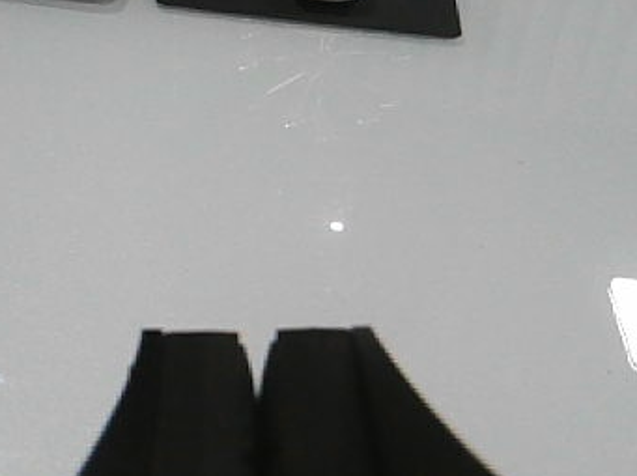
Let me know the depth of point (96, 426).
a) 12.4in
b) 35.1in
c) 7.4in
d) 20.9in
a
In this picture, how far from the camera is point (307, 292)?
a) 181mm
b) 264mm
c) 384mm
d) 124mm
c
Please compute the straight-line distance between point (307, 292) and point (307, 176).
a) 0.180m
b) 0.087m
b
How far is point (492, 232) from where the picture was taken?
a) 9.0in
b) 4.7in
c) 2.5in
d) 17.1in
d
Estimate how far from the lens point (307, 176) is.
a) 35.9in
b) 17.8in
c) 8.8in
b
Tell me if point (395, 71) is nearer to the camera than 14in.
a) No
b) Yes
a
